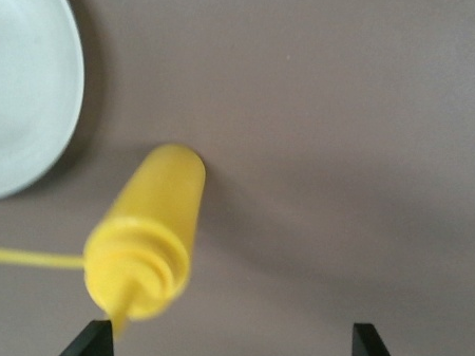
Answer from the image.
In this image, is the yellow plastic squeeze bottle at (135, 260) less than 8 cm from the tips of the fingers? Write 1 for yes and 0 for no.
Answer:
1
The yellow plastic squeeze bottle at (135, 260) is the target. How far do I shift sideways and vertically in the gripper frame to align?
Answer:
4.4 cm to the left; 2.5 cm up
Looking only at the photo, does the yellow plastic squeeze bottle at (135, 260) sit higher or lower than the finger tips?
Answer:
higher
